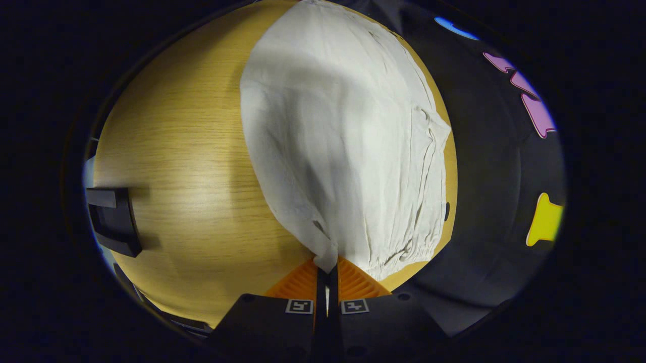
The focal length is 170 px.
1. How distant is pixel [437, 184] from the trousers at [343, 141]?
242 mm
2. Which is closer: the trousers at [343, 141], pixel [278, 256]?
pixel [278, 256]
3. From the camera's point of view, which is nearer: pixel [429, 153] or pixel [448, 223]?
pixel [429, 153]
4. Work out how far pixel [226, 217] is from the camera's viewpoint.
91 mm
